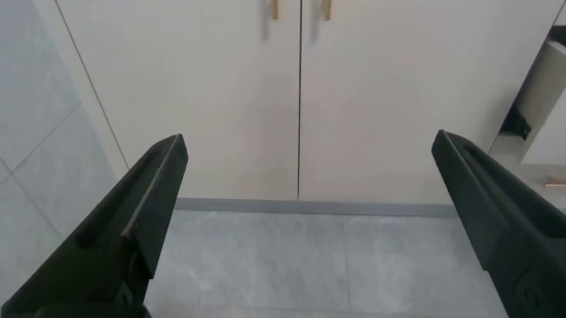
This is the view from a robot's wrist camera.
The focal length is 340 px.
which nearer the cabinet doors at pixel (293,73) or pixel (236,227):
The cabinet doors at pixel (293,73).
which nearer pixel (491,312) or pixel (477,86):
Pixel (477,86).
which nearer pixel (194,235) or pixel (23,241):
Pixel (23,241).
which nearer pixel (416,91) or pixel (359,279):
Pixel (416,91).
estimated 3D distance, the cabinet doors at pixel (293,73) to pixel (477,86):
33.3 centimetres.
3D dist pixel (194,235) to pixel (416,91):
68.0 centimetres.
